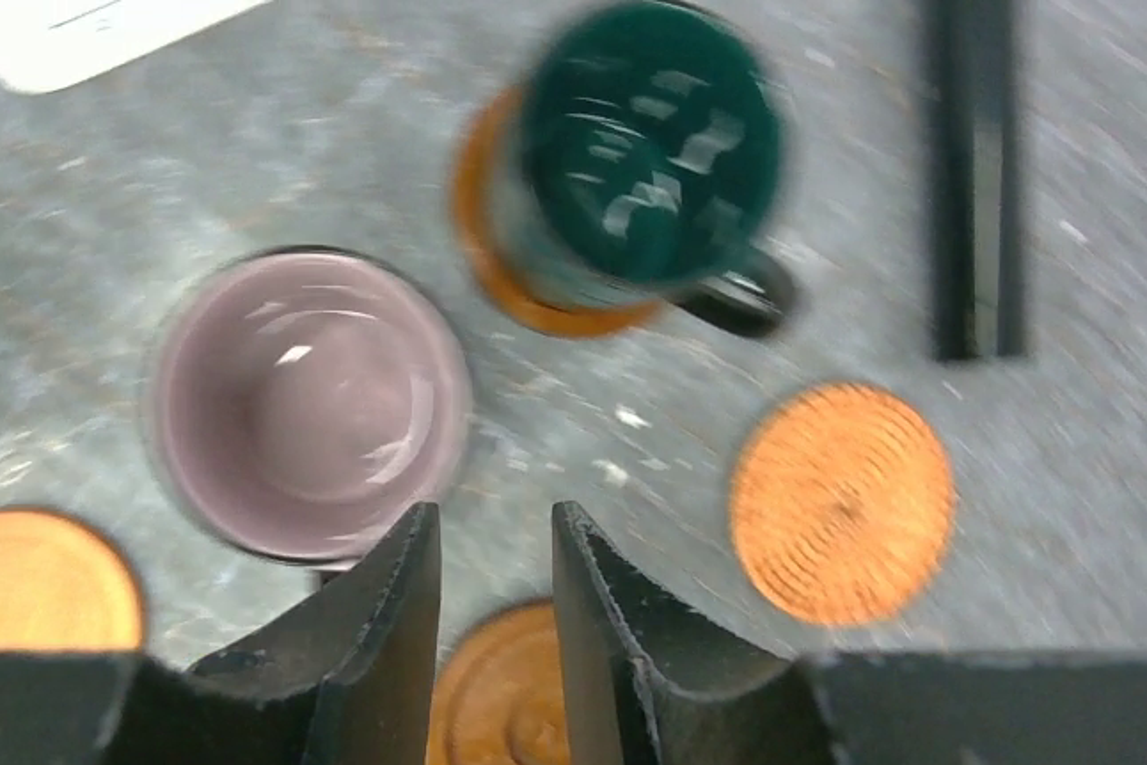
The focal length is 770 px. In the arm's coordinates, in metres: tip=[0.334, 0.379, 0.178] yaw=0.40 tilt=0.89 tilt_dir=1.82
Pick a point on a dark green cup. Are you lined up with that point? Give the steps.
Dark green cup: pixel (641, 146)
Where the gripper would land if lowered vertically: (427, 468)
Error right in the picture ≈ 0.076 m
Error up in the picture ≈ 0.121 m
Picture right, in the arm's axes = (cos(yaw), sin(yaw)) = (cos(0.40), sin(0.40)) = (0.921, 0.389)
Picture up, in the arm's axes = (-sin(yaw), cos(yaw)) = (-0.389, 0.921)
Move = error right × picture right + error up × picture up = 0.076 × (0.921, 0.389) + 0.121 × (-0.389, 0.921) = (0.023, 0.141) m
Goal = tip + move = (0.334, 0.379) + (0.023, 0.141) = (0.357, 0.520) m
Distance to move = √(0.023² + 0.141²) = 0.143 m
Lined up (within 0.02 m)? 0.143 ≥ 0.02, so no
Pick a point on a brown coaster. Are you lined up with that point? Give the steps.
Brown coaster: pixel (844, 497)
Where the gripper would land if lowered vertically: (427, 468)
Error right in the picture ≈ 0.182 m
Error up in the picture ≈ -0.015 m
Picture right, in the arm's axes = (cos(yaw), sin(yaw)) = (cos(0.40), sin(0.40)) = (0.921, 0.389)
Picture up, in the arm's axes = (-sin(yaw), cos(yaw)) = (-0.389, 0.921)
Move = error right × picture right + error up × picture up = 0.182 × (0.921, 0.389) + (-0.015) × (-0.389, 0.921) = (0.173, 0.057) m
Goal = tip + move = (0.334, 0.379) + (0.173, 0.057) = (0.507, 0.436) m
Distance to move = √(0.173² + 0.057²) = 0.182 m
Lined up (within 0.02 m)? 0.182 ≥ 0.02, so no
